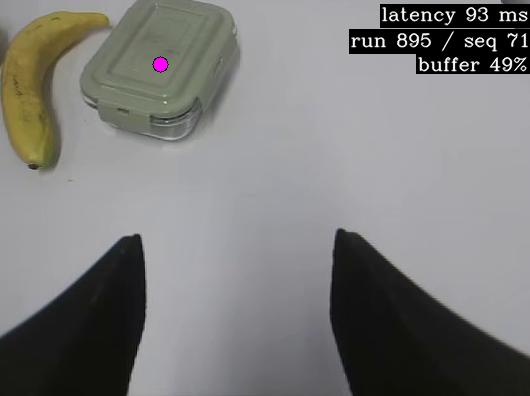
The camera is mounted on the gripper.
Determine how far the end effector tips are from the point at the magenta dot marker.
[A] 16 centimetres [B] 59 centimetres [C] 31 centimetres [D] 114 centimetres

[C] 31 centimetres

